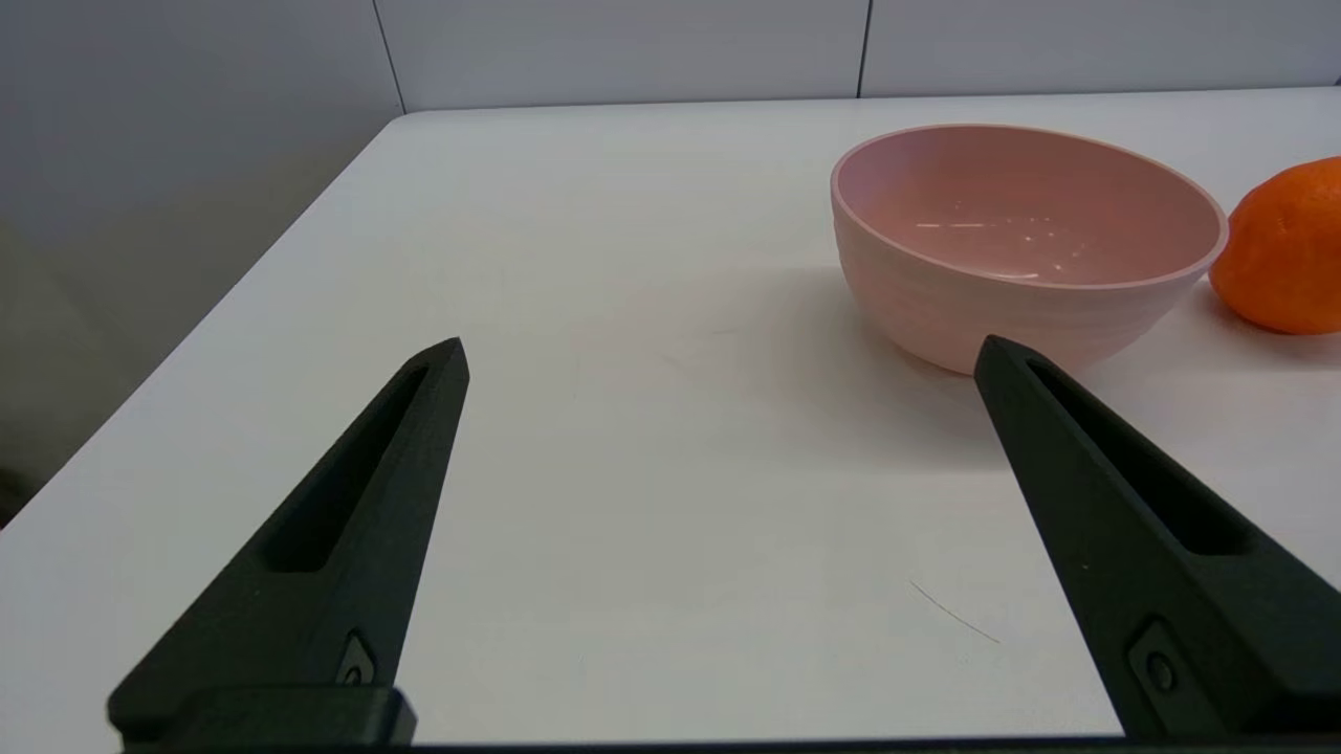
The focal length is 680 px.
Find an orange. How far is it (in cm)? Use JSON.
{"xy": [1278, 265], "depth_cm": 28.9}
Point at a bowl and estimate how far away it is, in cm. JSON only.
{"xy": [1027, 237], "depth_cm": 32.9}
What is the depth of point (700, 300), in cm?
35.5
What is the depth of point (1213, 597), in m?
0.069
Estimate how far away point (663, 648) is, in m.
0.209
